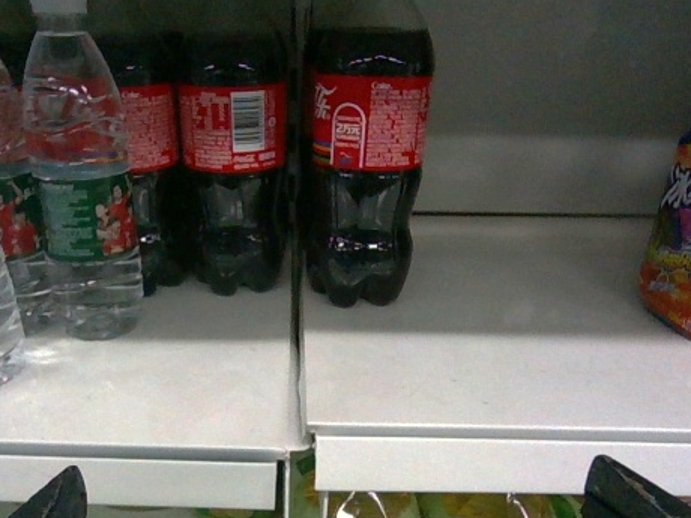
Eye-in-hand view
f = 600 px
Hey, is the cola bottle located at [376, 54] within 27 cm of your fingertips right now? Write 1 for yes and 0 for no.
0
